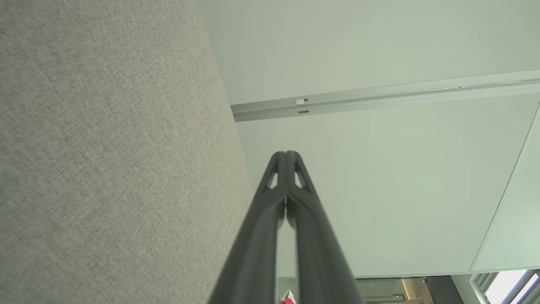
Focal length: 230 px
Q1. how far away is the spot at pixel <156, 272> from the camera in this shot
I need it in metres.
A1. 0.192 m

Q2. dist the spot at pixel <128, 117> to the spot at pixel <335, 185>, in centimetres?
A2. 75.8 cm

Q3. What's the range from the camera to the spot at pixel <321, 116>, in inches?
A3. 27.2 in

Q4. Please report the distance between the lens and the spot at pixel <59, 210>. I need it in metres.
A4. 0.125 m

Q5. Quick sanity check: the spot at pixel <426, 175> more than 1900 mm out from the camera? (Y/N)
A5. N

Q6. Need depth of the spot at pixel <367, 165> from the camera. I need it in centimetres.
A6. 76.6 cm

